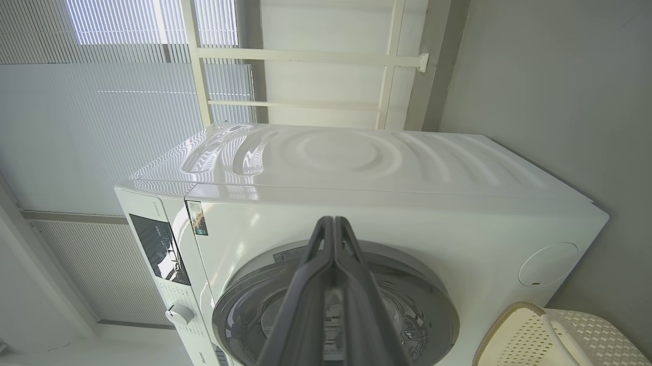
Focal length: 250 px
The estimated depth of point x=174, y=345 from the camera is 182.1 cm.
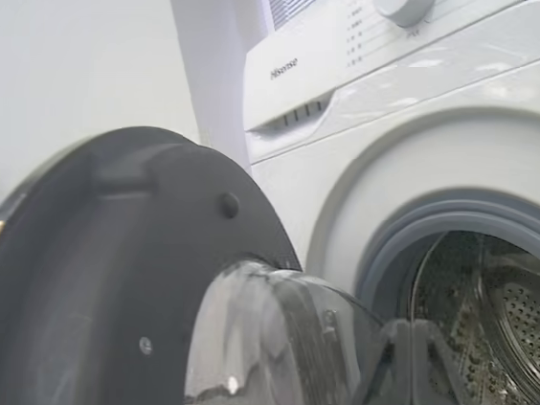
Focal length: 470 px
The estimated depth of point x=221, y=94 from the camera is 176.3 cm.
